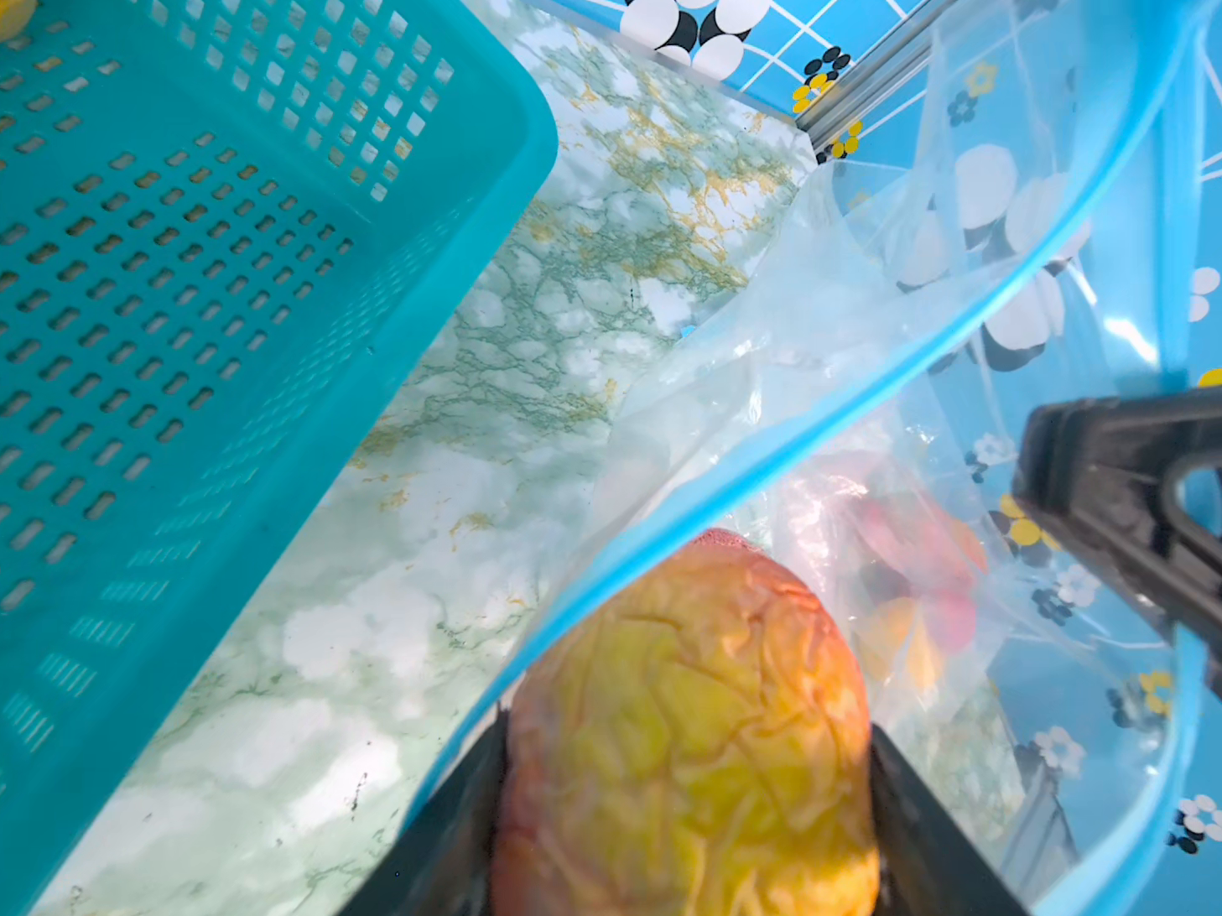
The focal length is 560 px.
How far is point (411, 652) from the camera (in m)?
0.246
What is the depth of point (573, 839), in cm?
7.2
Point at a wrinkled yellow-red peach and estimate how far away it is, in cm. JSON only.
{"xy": [683, 826], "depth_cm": 7.1}
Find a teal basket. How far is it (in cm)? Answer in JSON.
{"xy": [179, 207], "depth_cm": 23.5}
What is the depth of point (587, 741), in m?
0.077
